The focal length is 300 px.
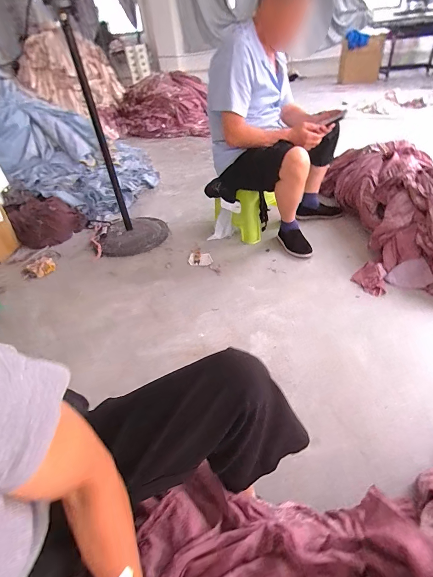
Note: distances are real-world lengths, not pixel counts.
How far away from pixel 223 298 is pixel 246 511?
787mm

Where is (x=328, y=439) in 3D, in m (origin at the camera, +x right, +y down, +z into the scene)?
(0.280, 0.376, 0.716)

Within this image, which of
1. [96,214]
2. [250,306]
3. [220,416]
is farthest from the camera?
[96,214]

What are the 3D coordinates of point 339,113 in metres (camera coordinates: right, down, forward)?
(0.482, -0.679, 1.187)

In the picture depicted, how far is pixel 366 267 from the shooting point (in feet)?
4.02

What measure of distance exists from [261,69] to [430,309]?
108.5 cm

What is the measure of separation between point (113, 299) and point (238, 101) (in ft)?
2.98

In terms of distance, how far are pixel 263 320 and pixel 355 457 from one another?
1.669ft

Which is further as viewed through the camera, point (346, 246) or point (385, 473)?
point (346, 246)

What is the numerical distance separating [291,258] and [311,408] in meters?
0.73

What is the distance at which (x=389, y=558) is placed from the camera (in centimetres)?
37.9

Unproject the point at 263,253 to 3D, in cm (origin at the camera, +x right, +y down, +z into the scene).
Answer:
(22.7, -16.4, 143.8)

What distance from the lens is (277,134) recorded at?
1.20 metres

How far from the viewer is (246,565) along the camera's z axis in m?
0.42

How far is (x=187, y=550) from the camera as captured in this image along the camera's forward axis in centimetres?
44.8

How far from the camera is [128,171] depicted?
2210 mm

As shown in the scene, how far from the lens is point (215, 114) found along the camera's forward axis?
1.32m

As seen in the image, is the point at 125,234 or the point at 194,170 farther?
the point at 194,170

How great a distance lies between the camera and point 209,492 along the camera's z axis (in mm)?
522

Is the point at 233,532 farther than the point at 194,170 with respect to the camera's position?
No

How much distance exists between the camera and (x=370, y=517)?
0.42 m

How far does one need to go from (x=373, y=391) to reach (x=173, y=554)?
2.082ft

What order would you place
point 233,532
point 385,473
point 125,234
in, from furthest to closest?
point 125,234 → point 385,473 → point 233,532
